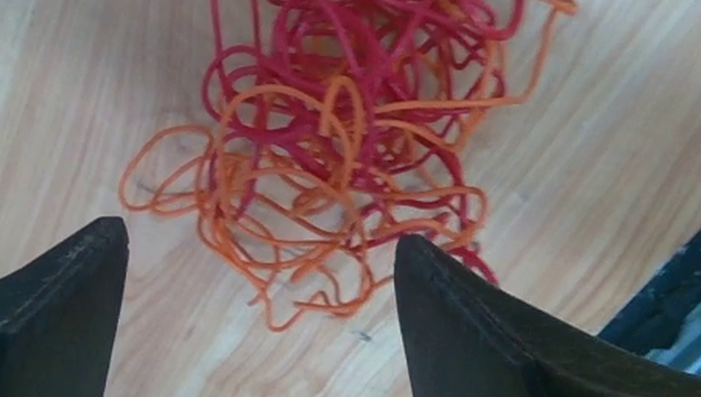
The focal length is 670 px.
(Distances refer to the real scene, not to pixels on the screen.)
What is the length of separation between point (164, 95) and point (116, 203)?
0.159 ft

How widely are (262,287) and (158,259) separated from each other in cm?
4.2

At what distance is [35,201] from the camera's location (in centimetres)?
24.2

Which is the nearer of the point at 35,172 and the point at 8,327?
the point at 8,327

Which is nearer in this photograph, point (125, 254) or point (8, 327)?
point (8, 327)

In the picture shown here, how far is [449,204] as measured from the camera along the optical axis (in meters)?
0.240

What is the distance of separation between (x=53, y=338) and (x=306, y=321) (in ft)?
0.577

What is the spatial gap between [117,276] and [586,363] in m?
0.096

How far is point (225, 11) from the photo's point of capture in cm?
20.8

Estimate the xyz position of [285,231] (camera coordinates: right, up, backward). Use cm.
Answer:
(-2.4, -1.2, -24.8)

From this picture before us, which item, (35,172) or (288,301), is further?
(288,301)

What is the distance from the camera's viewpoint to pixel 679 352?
0.292 metres

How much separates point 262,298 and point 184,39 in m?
0.105

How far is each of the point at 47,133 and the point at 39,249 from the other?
0.171 feet

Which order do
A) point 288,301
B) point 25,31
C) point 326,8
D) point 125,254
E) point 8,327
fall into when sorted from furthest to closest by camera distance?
1. point 288,301
2. point 25,31
3. point 326,8
4. point 125,254
5. point 8,327

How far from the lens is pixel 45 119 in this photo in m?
0.225

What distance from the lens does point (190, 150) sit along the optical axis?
0.232 metres

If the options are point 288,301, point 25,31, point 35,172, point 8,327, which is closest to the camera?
point 8,327

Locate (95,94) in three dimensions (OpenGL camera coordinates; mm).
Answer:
(-88, 36, -220)

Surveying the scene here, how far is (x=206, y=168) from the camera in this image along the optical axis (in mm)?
234

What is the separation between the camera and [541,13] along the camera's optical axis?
20.9 centimetres

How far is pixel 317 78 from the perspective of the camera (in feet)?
0.643

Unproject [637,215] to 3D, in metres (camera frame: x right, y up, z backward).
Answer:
(0.097, -0.005, -0.245)
